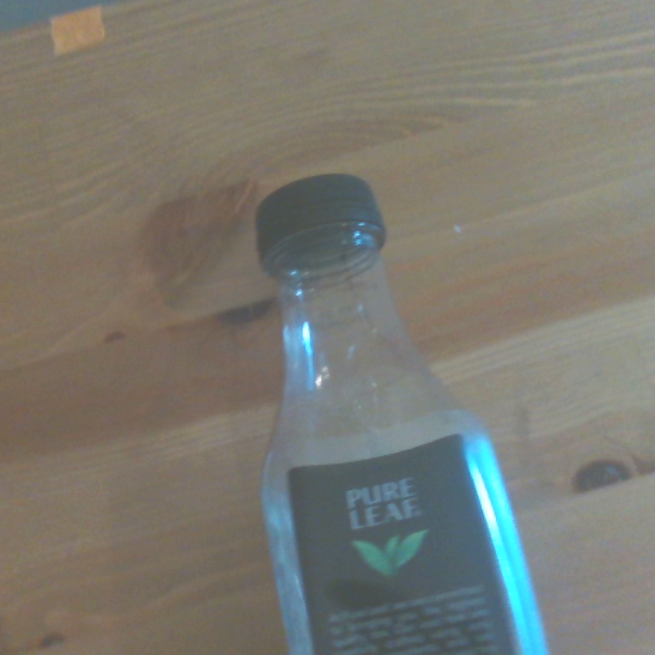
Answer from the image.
I'm about to grab the small orange scrap at 78,31. How wide is it? Give it in m. Round it.
0.02 m
Which is further off, the bottle at 389,521 or the small orange scrap at 78,31?
The small orange scrap
